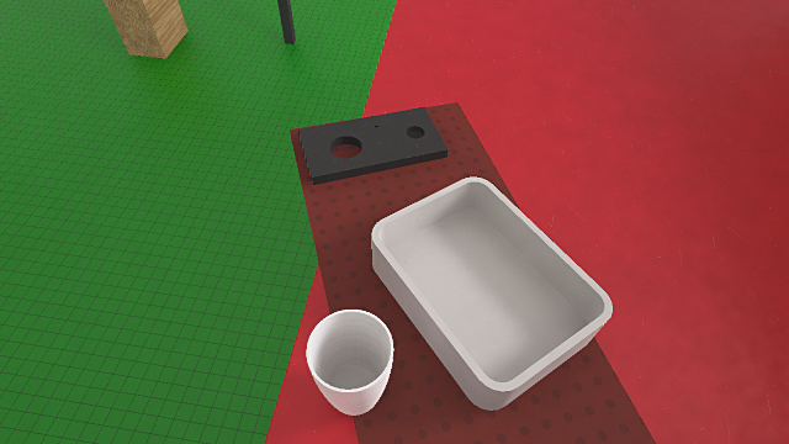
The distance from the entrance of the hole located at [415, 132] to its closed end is 11 millimeters.
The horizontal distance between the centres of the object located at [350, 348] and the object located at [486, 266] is 188 millimeters.
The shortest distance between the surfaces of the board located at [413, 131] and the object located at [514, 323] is 100 millimeters.
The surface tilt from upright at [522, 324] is 90°.
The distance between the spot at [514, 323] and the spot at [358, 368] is 188 millimeters.
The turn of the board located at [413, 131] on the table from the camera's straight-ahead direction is 70°.
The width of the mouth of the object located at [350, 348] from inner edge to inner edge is 73 millimeters.
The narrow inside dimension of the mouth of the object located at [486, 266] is 164 millimeters.
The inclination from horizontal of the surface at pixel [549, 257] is 89°.
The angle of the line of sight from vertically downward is 38°.
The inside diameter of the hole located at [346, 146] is 50 millimeters.
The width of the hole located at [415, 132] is 30 millimeters.
